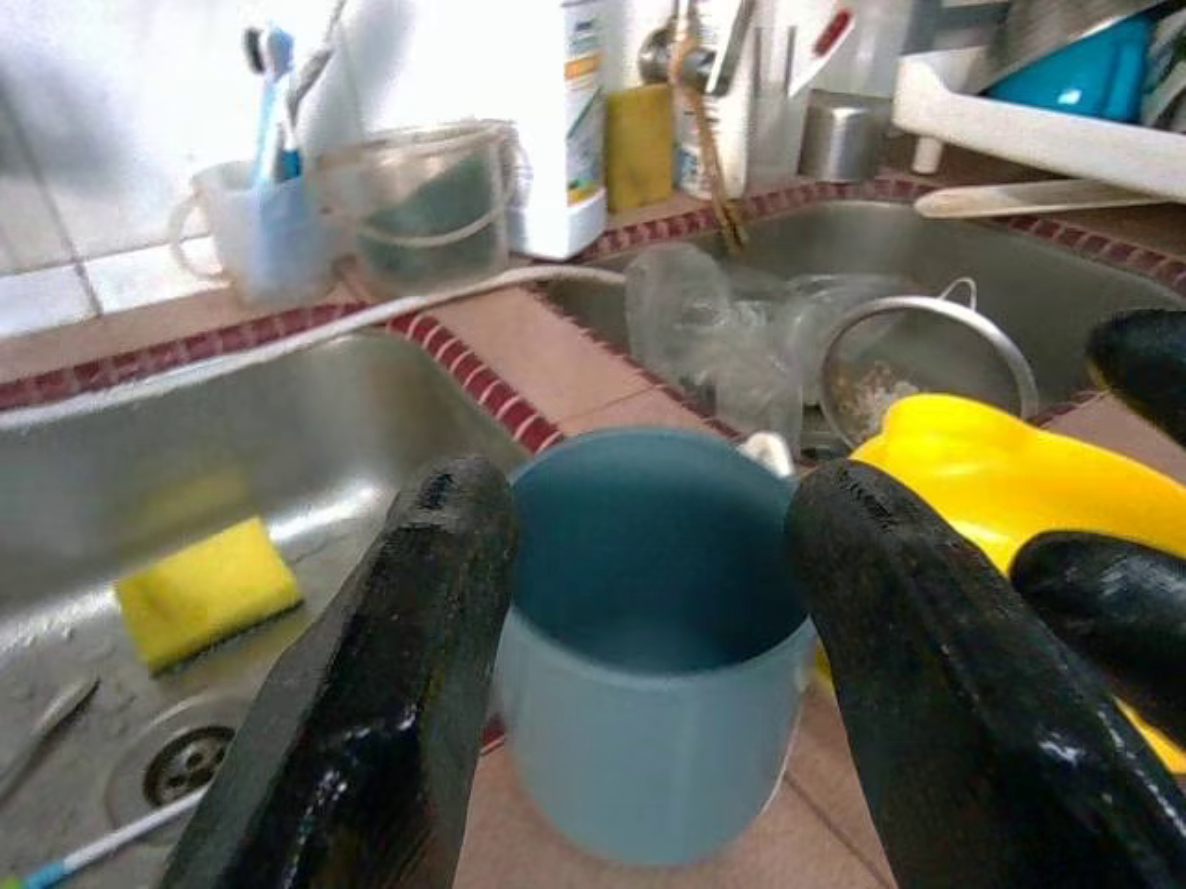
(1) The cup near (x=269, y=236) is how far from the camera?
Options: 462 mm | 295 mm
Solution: 462 mm
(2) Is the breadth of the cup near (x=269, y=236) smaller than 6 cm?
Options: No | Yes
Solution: No
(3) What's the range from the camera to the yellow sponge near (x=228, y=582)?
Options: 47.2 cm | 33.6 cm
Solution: 47.2 cm
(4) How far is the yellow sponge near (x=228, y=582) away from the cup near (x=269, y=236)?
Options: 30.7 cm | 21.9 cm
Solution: 21.9 cm
